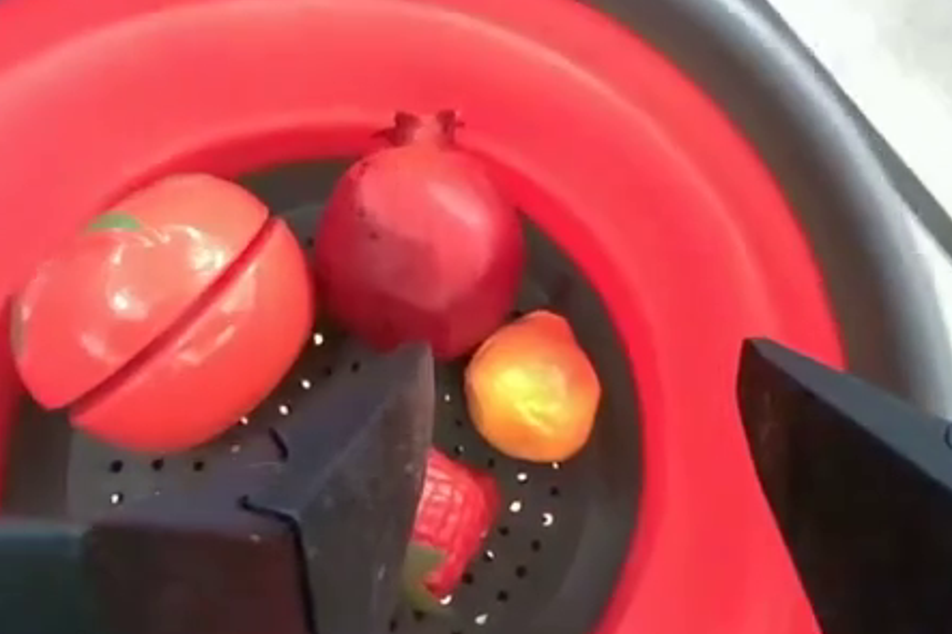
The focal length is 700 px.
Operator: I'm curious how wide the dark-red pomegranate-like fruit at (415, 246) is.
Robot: about 5 cm
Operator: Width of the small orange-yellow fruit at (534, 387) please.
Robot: about 3 cm
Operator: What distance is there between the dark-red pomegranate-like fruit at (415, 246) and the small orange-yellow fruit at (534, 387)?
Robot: about 4 cm
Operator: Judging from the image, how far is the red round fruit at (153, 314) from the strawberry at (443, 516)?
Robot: about 7 cm
